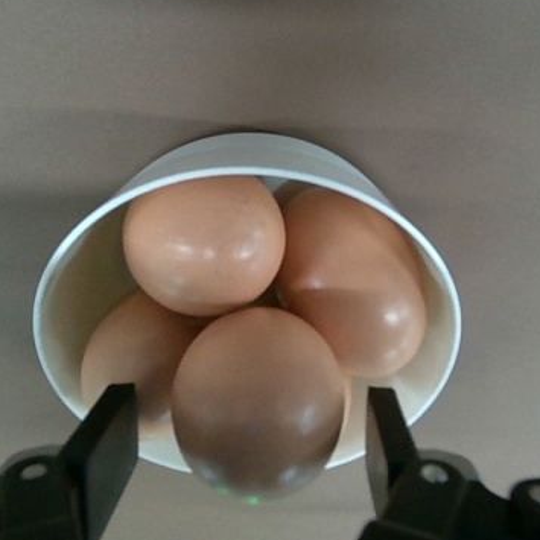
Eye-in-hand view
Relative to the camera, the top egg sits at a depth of 5 in.
